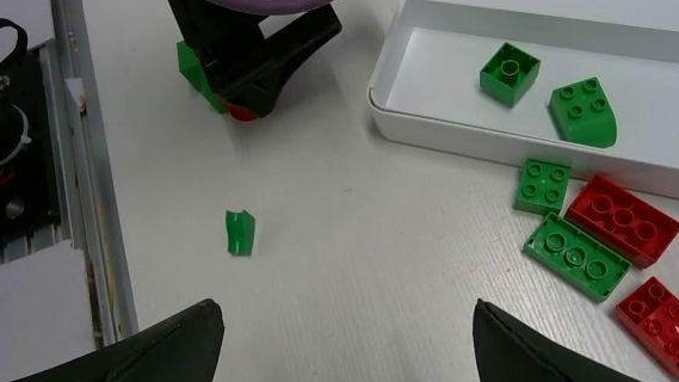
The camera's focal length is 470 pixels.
### Which vertical rule-of-thirds line is the green brick @ (559, 244) nearer to: left or right?
[A] right
[B] left
A

### Which half of the frame is the worse place to drop a tool that must not touch the green brick @ (559, 244), left or right?
[A] right
[B] left
A

### Pulling the green lego @ (579, 106) toward the side edge of the photo it's farthest from: right or left?
[A] right
[B] left
B

